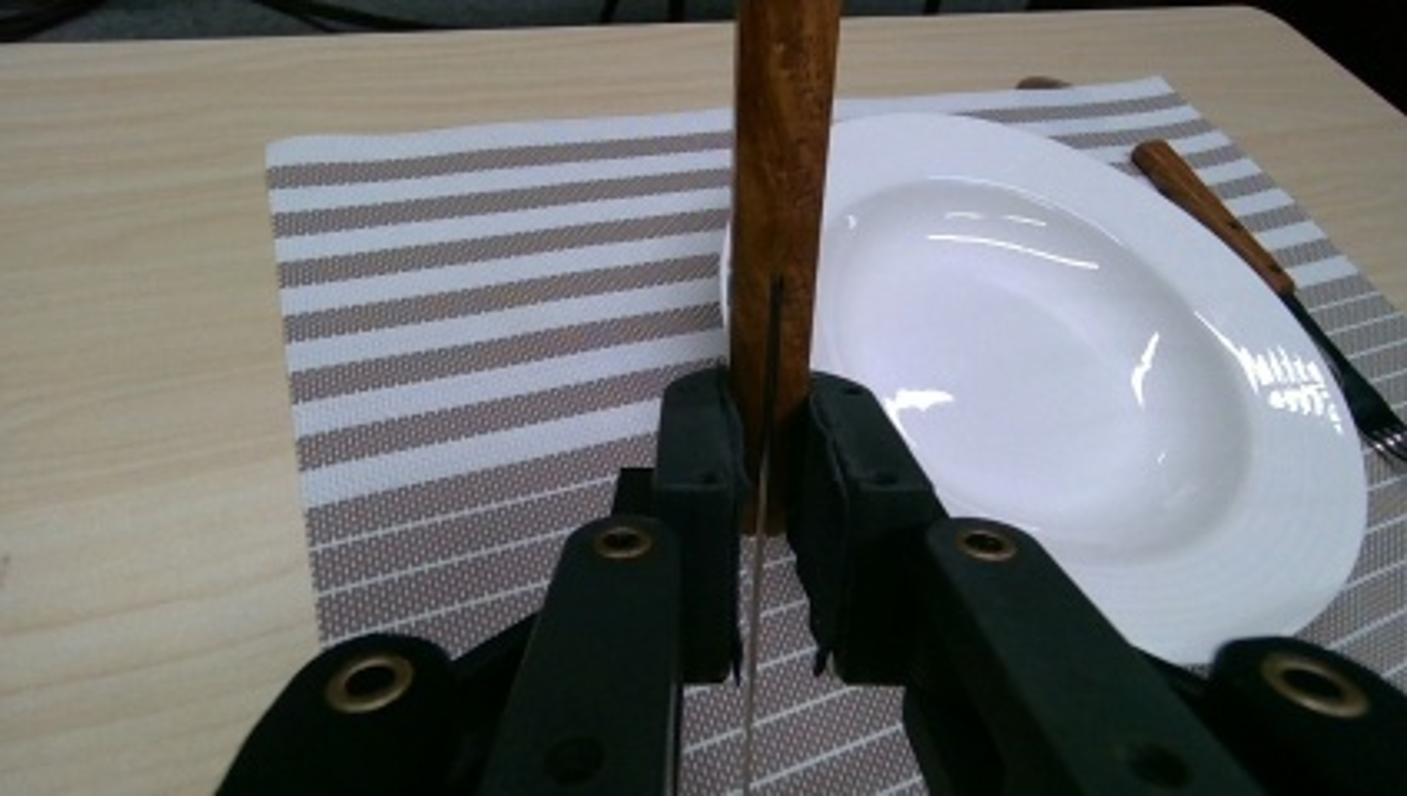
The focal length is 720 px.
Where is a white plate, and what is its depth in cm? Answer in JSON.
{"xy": [1093, 369], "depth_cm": 26.1}
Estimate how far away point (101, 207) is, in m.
0.234
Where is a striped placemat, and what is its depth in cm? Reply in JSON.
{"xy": [499, 250], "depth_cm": 25.2}
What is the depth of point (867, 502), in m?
0.077
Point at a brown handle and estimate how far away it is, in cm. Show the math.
Pixel: (1159, 160)
Edges: (1140, 143), (1290, 293)
Apparent span = √((1290 - 1140)² + (293 - 143)²) = 212 px
Real span ≈ 9.7 cm
Depth = focal length · real span / apparent span = 720 · 9.7 / 212 = 32.9 cm
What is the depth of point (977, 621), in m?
0.061
